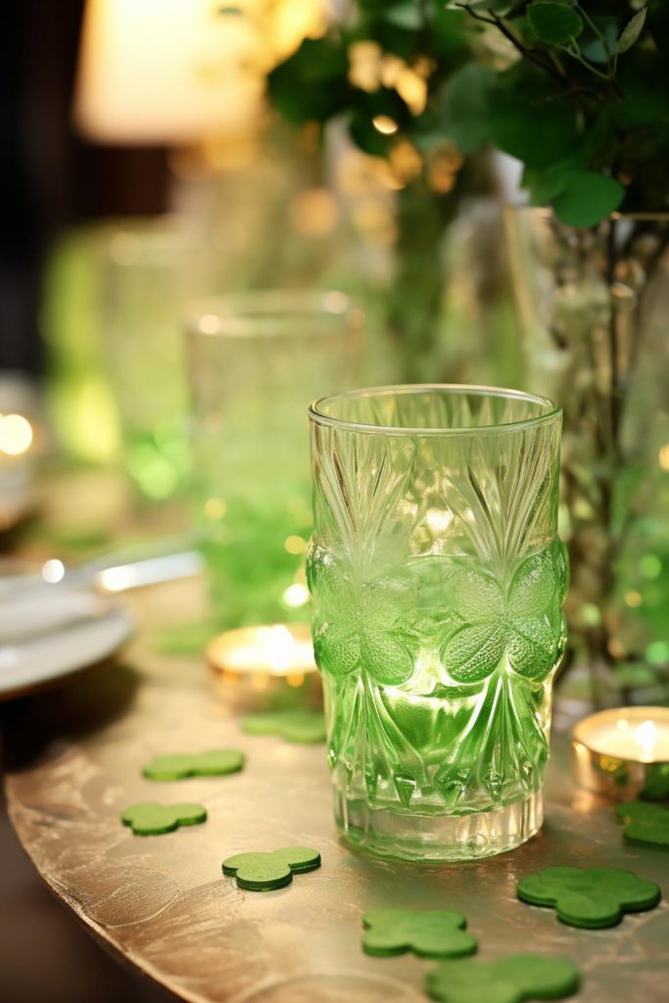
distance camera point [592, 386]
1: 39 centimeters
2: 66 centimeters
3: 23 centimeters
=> 2
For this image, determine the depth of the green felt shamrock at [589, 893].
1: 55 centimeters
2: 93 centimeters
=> 1
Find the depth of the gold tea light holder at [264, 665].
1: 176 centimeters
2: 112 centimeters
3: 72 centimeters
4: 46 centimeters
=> 3
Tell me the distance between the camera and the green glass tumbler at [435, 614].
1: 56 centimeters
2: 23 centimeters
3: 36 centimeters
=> 1
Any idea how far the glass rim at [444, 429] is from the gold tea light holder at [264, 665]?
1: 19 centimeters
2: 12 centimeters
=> 1
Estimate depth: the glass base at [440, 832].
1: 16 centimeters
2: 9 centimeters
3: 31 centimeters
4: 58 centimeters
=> 4
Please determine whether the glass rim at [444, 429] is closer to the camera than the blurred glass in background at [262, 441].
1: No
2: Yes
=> 2
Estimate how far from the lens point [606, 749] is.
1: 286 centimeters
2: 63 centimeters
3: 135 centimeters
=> 2
